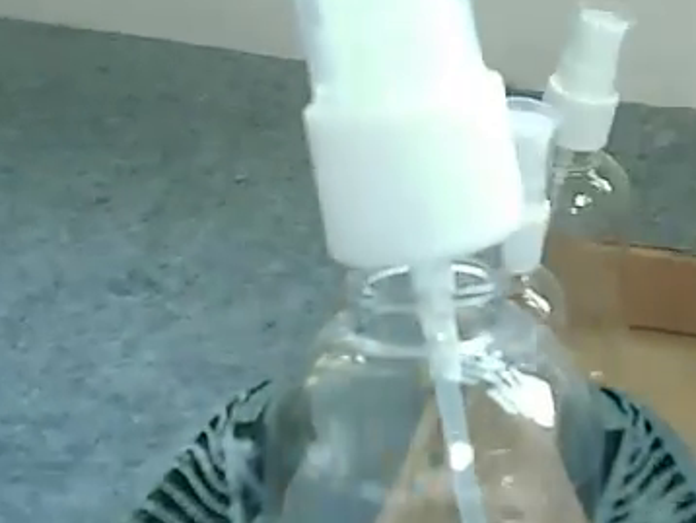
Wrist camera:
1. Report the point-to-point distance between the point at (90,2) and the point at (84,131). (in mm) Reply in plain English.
Between the point at (90,2) and the point at (84,131), the distance is 130 mm.
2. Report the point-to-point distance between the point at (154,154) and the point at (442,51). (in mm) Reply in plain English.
Between the point at (154,154) and the point at (442,51), the distance is 418 mm.
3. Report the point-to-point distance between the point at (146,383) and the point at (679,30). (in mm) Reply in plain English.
Between the point at (146,383) and the point at (679,30), the distance is 301 mm.
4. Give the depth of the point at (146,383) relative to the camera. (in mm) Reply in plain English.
The camera is separated from the point at (146,383) by 363 mm.
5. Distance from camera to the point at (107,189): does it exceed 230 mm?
Yes.
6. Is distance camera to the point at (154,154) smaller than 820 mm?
Yes.
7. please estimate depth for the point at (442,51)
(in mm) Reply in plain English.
From where the picture was taken, the point at (442,51) is about 83 mm away.
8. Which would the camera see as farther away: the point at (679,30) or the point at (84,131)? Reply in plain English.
Of the point at (679,30) and the point at (84,131), the camera is farther from the point at (84,131).
